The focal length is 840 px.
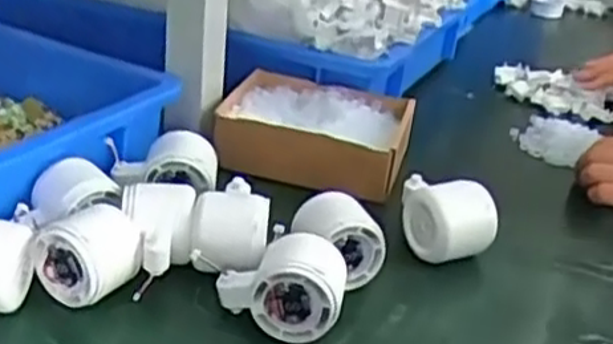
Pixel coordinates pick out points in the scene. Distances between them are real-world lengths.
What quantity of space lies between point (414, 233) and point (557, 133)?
34.0 cm

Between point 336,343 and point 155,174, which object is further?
point 155,174

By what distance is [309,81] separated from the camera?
867 millimetres

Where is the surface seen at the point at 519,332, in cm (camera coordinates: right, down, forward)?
(15.0, 11.3, 59.4)

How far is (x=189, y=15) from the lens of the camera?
0.759 metres

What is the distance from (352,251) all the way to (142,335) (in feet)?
0.522

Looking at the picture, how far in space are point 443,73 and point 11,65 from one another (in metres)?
0.553

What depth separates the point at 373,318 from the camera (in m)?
0.580

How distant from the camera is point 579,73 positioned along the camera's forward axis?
3.582ft

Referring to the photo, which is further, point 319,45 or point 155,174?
point 319,45

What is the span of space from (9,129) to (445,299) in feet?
1.439

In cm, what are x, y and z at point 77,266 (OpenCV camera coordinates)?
(-15.2, 6.3, 55.5)

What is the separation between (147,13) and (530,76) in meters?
0.497

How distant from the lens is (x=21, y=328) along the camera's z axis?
0.548 meters

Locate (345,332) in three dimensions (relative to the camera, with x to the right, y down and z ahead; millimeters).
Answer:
(26, 107, 560)

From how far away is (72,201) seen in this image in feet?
2.016

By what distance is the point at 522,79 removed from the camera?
110.0cm

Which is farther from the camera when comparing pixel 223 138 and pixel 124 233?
pixel 223 138

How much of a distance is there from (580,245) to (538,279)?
0.066m

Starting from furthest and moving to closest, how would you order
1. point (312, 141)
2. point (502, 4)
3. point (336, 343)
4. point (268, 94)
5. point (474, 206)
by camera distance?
1. point (502, 4)
2. point (268, 94)
3. point (312, 141)
4. point (474, 206)
5. point (336, 343)

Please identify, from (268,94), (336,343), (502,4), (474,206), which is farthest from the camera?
(502,4)

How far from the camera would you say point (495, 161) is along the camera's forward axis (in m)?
0.910

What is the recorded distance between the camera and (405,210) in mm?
686
